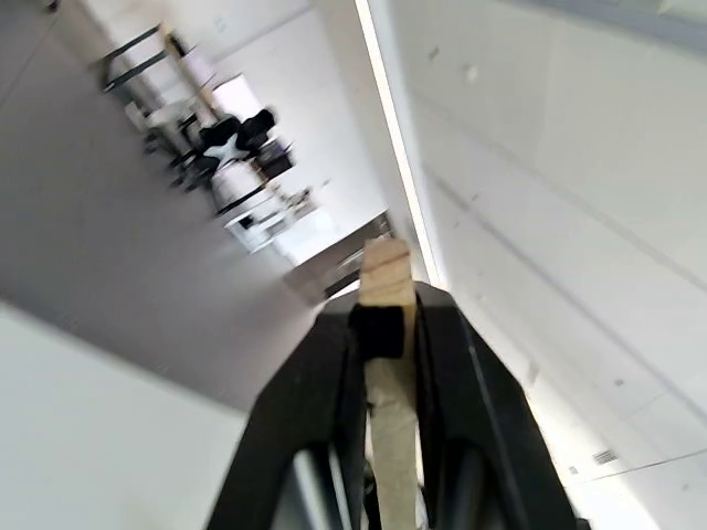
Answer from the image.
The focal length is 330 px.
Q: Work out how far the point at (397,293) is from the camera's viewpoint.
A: 7.8 cm
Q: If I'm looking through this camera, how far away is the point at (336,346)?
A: 7.0 cm
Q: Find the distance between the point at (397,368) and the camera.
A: 8.1 cm
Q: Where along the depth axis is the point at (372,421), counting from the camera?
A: 8.8 cm
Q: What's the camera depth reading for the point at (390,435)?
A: 9.3 cm
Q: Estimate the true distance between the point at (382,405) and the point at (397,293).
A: 3.1 cm
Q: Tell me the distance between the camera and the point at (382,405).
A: 8.6 cm
